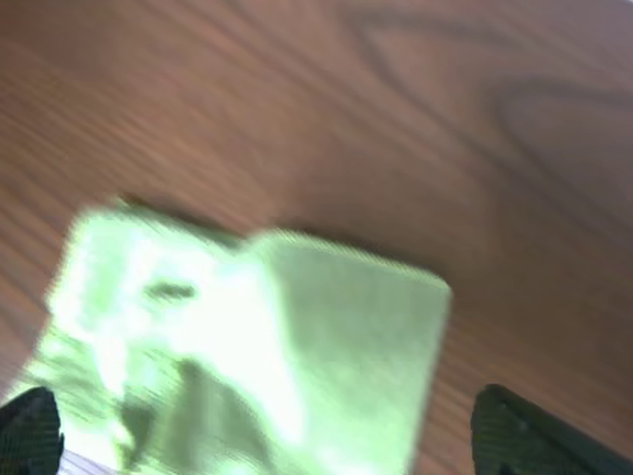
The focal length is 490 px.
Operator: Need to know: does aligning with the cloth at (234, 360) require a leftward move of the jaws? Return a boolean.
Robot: True
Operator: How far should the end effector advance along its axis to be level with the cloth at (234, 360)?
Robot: 0.099 m
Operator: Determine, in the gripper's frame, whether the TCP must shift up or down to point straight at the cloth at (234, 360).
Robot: Down
